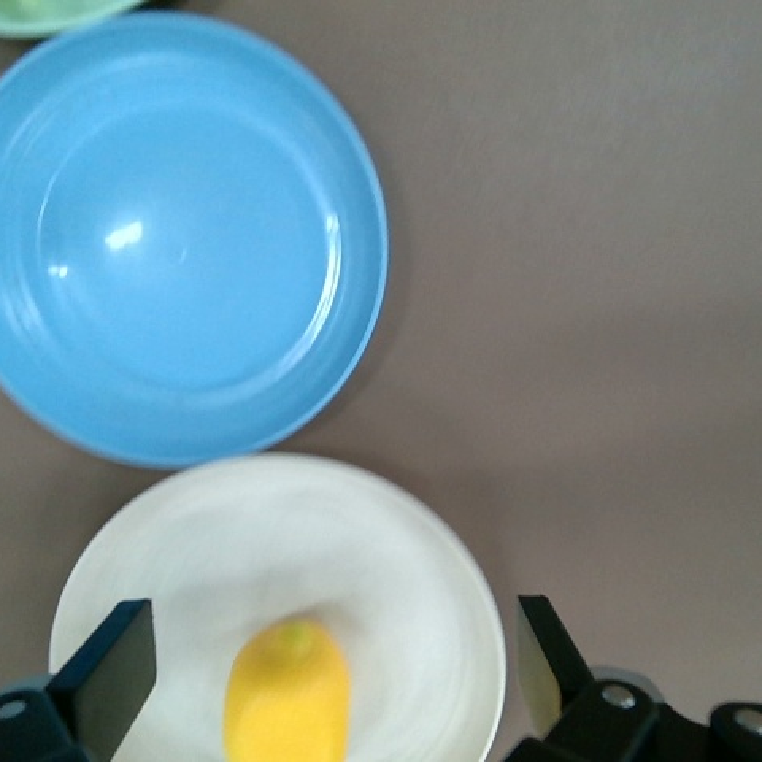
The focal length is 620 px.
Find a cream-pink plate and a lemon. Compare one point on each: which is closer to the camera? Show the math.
Cream-pink plate: at (388, 556), depth ≈ 30.5 cm
Lemon: at (286, 699), depth ≈ 26.3 cm
Depths: 26.3 < 30.5
Answer: lemon
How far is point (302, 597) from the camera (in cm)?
31.4
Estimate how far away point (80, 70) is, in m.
0.27
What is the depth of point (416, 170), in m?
0.29
